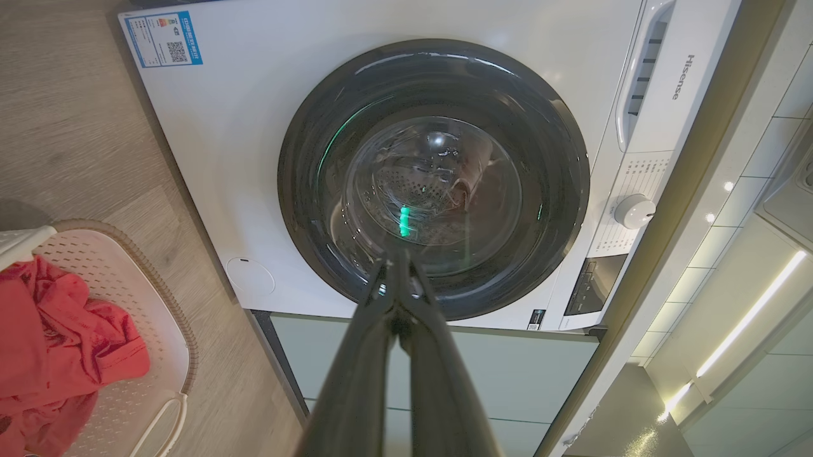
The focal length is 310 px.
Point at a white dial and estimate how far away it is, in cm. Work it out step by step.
Pixel: (633, 211)
Opposite edges: (624, 225), (645, 196)
Size in the image = √((645 − 624)² + (225 − 196)²) = 36 px
True size ≈ 5.4 cm
Distance from the camera = focal length × true size ÷ size in the image = 310 × 5.4 ÷ 36 = 46.5 cm
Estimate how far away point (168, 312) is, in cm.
39.7
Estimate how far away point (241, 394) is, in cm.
78.8
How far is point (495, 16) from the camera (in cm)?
36.3
